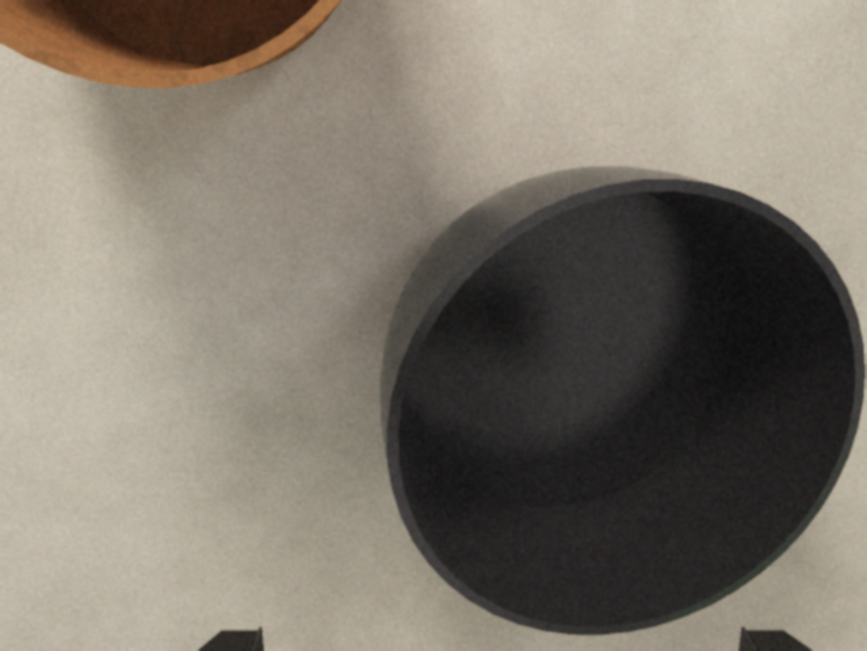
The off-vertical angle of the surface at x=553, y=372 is 90°.
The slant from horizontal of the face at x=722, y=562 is 89°.
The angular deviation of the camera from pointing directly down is 21°.
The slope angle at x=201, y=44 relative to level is 0°.
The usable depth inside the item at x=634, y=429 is 4.6 cm.
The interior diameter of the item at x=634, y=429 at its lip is 10.3 cm.
